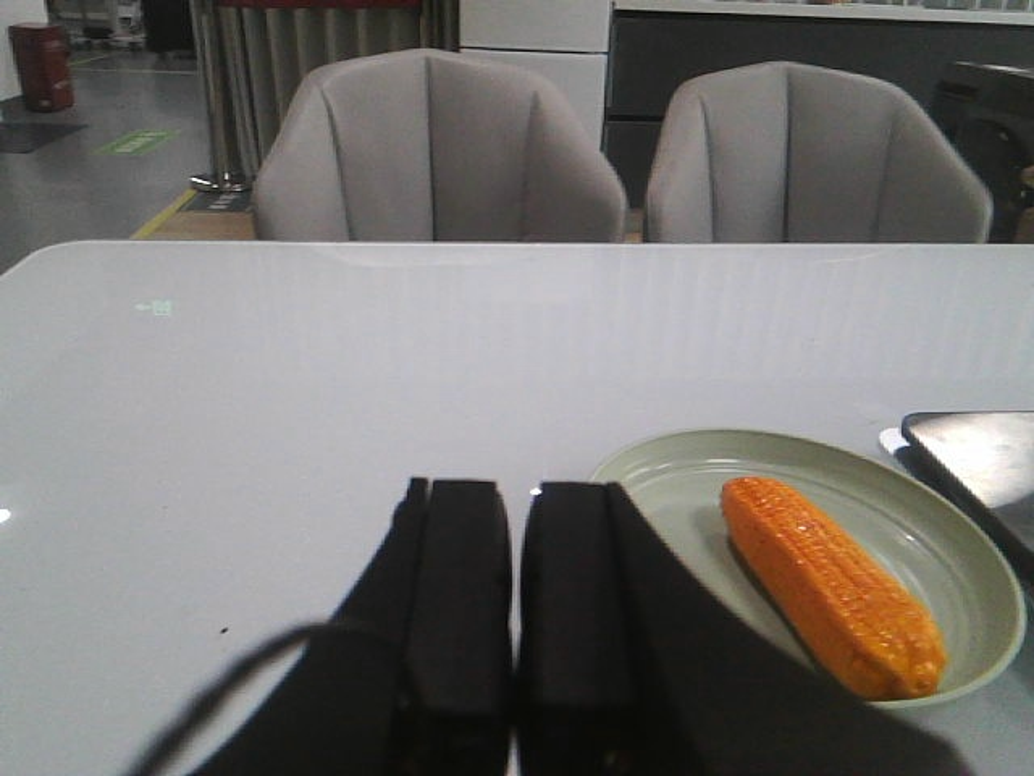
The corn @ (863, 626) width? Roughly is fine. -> The corn @ (863, 626): about 0.04 meters.
